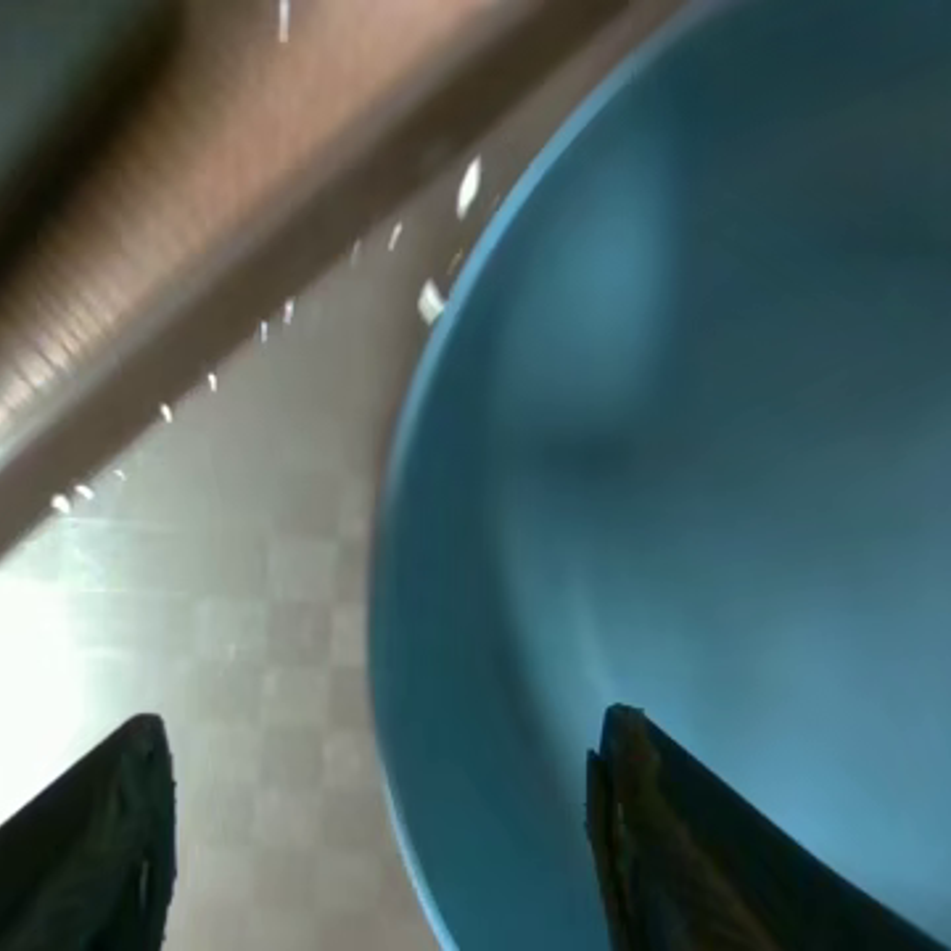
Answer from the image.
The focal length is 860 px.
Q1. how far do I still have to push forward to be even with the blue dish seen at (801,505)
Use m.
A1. Still 0.075 metres.

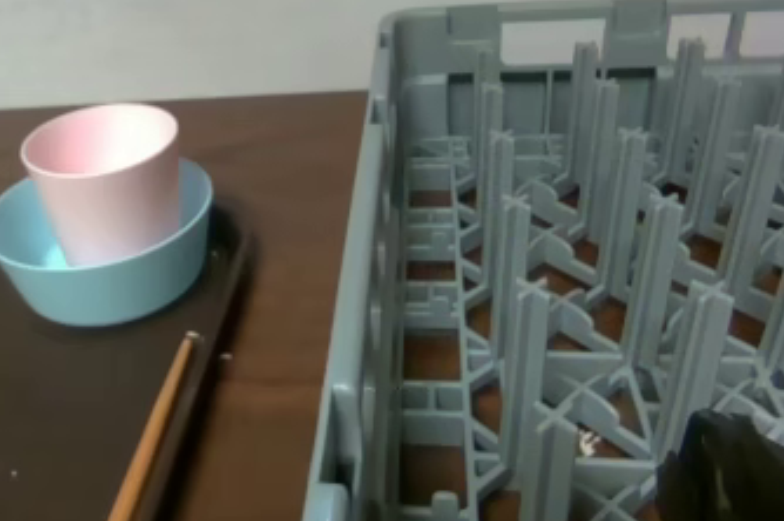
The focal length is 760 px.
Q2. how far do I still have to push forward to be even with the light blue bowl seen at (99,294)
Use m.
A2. Still 0.238 metres.

